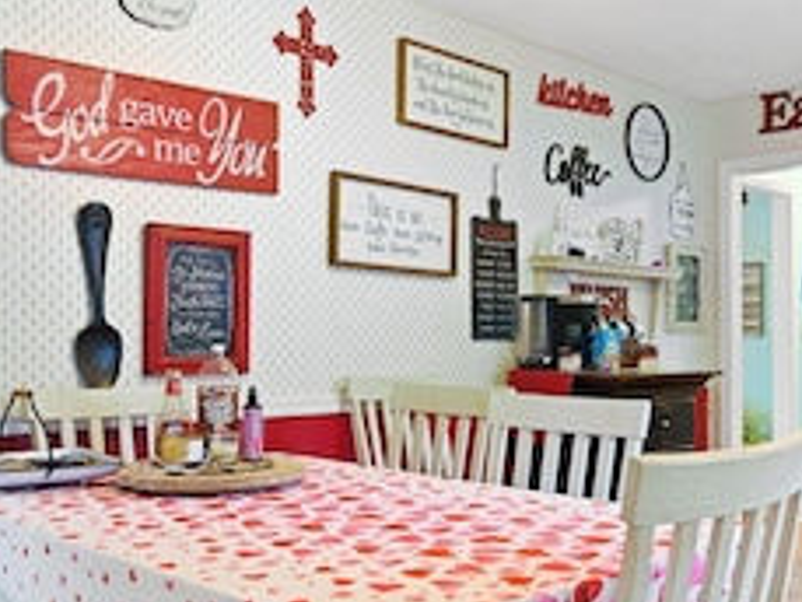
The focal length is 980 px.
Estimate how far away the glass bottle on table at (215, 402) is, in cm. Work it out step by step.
Edge pixels: (218, 342), (218, 460)
Actual span ~ 29.4 cm
Span in the image = 460 - 342 = 118 px
Depth = focal length * actual span / span in the image = 980 * 29.4 / 118 = 244.2 cm
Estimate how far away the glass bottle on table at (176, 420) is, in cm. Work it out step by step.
Edge pixels: (180, 373), (180, 466)
Actual span ~ 22.7 cm
Span in the image = 466 - 373 = 93 px
Depth = focal length * actual span / span in the image = 980 * 22.7 / 93 = 239.2 cm
